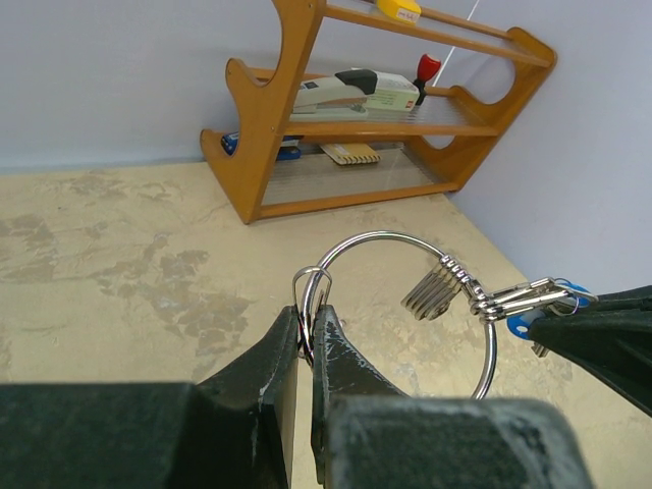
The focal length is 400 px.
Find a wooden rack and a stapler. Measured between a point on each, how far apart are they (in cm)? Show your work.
Wooden rack: pixel (263, 94), depth ≈ 45.7 cm
Stapler: pixel (336, 97), depth ≈ 50.9 cm
Gap across the image ≈ 8.7 cm
Depth gap = 50.9 - 45.7 = 5.2 cm
Straight-line distance = √(gap across the image² + depth gap²) = √(8.7² + 5.2²) = 10.1 cm
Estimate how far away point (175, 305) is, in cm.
43.6
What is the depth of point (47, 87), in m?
0.471
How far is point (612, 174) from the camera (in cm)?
60.8
